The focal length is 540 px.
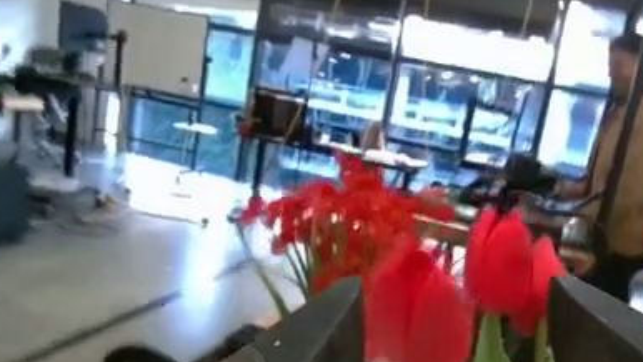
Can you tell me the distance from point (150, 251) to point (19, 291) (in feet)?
3.15

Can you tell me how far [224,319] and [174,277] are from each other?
24.86 inches

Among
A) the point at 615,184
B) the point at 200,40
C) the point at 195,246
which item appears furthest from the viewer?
the point at 200,40

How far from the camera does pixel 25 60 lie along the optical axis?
4187 millimetres

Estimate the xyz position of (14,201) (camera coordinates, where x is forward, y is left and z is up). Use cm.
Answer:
(346.2, 177.3, -12.6)

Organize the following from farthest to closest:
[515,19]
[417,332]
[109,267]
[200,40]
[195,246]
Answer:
[200,40]
[515,19]
[195,246]
[109,267]
[417,332]

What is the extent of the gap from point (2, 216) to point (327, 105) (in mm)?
2635

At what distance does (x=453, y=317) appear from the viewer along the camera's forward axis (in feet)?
0.49

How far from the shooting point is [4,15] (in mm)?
4427

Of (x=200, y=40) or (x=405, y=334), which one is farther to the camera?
(x=200, y=40)

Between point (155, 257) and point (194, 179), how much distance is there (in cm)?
202.6

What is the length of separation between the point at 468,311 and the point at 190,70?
5532mm

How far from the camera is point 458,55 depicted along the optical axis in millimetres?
4626

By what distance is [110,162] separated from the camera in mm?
5641

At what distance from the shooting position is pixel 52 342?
246.4 cm

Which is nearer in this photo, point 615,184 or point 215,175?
point 615,184

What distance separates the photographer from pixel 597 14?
13.994ft

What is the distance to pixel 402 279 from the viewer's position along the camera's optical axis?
6.06 inches

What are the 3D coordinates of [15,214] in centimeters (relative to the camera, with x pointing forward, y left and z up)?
(347.8, 177.4, -20.5)

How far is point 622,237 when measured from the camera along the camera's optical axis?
187.9 centimetres

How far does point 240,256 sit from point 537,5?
10.394ft

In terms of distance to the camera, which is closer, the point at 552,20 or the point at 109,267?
the point at 109,267

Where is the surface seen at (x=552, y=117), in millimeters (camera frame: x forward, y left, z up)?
(4370, -1959, 542)
